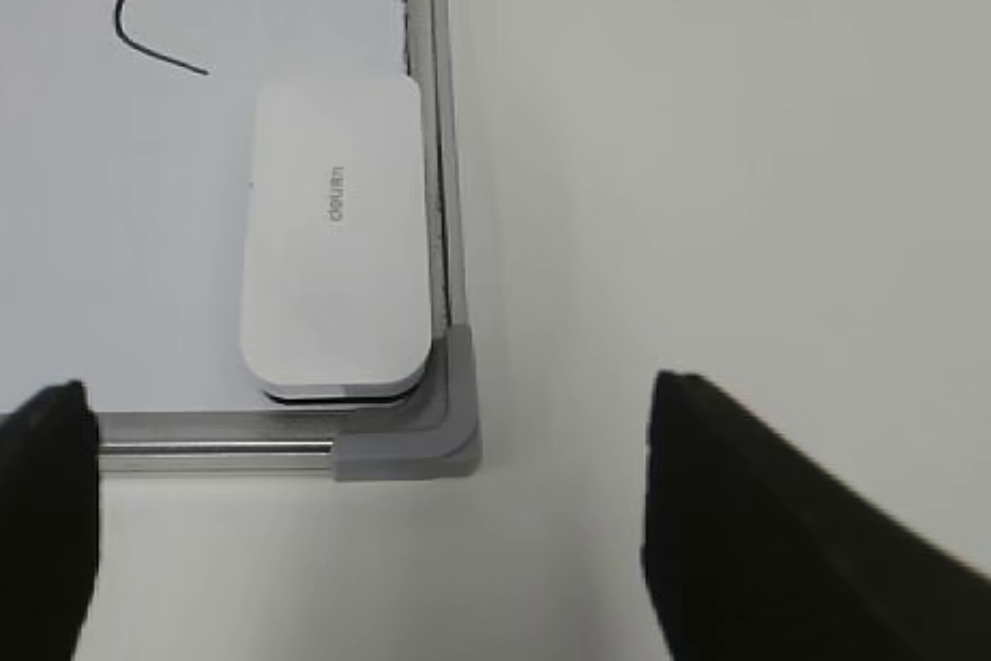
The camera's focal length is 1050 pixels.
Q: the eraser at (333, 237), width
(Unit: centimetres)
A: Around 6.0 centimetres, I'd say.
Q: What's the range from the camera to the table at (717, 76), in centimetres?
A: Roughly 42.8 centimetres.
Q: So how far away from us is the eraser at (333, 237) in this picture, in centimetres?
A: About 34.6 centimetres from the camera.
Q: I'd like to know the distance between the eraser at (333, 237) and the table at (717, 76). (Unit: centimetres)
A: 18.5 centimetres or so.
